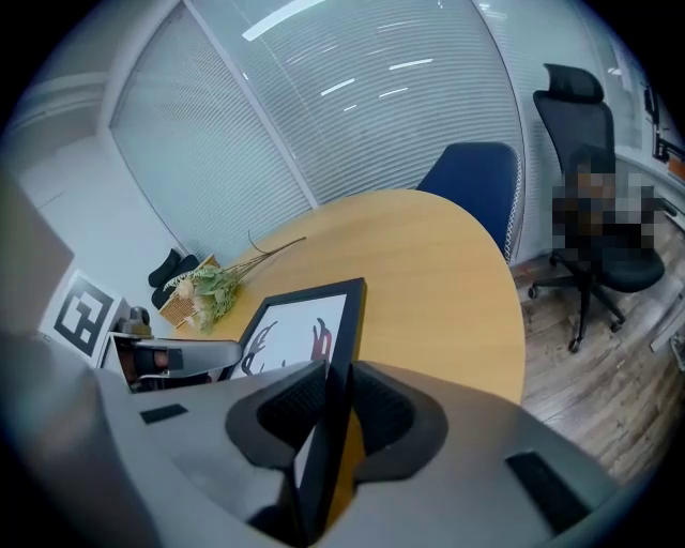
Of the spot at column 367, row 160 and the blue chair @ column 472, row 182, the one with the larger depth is the spot at column 367, row 160.
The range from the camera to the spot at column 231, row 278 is 0.302 m.
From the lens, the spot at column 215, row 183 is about 0.621 m away.
